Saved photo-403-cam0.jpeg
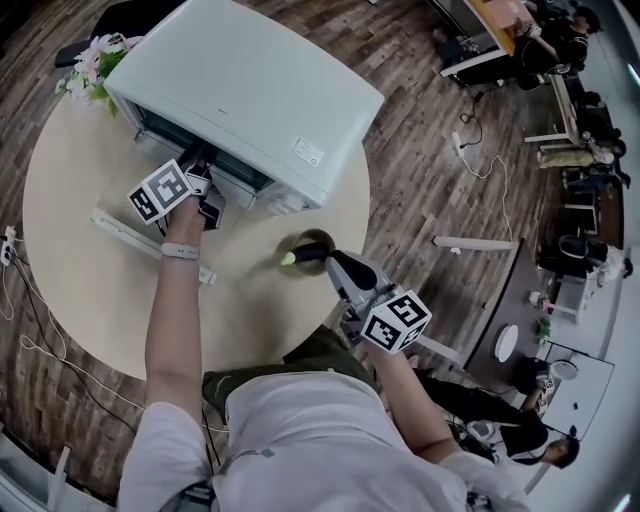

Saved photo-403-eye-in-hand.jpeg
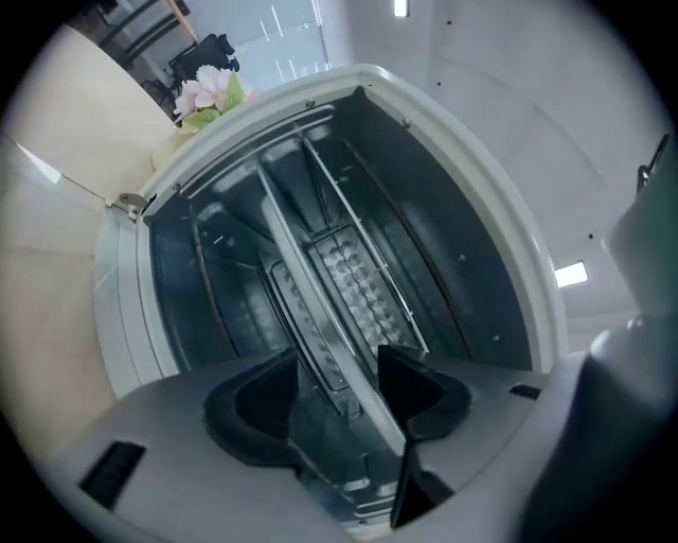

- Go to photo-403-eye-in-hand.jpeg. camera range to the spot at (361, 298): 299 millimeters
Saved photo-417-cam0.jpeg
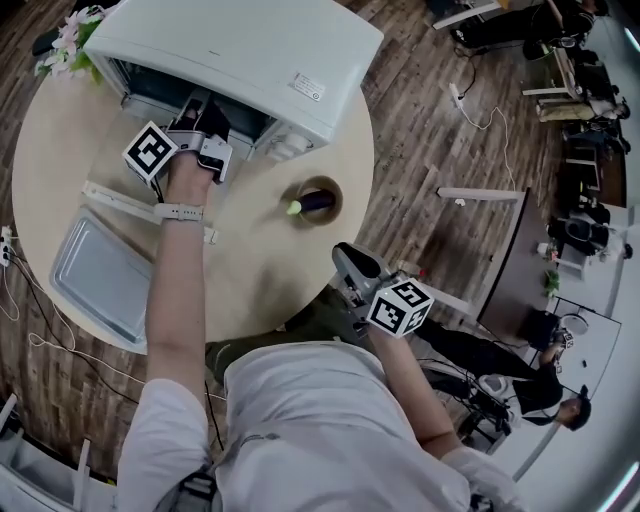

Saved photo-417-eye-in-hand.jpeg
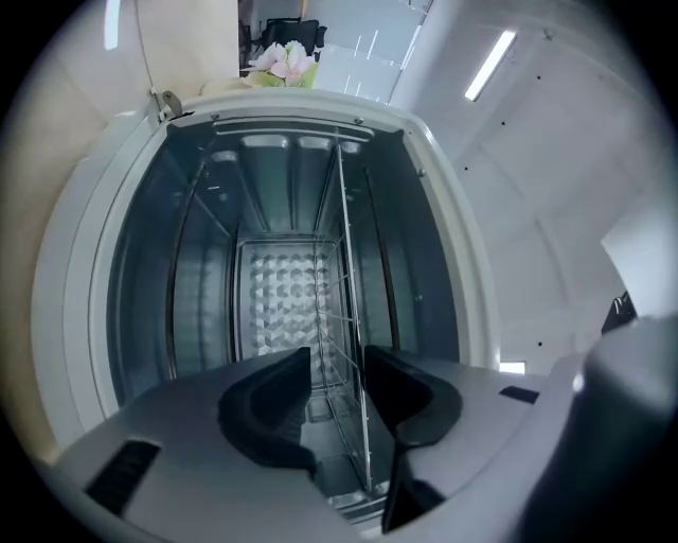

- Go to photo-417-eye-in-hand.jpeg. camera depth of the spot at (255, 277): 271 millimeters
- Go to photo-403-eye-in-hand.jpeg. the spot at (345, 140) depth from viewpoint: 126 millimeters
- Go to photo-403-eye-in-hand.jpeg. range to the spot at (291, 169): 134 millimeters
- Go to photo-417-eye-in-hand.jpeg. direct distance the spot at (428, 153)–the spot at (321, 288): 248 millimeters
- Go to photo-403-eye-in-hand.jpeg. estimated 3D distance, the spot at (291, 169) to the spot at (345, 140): 57 millimeters
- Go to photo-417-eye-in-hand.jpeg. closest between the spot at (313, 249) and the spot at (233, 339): the spot at (233, 339)
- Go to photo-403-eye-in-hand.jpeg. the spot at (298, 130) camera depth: 100 millimeters
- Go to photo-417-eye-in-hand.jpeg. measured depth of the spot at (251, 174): 146 millimeters
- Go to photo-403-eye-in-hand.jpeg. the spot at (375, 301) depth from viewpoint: 299 millimeters
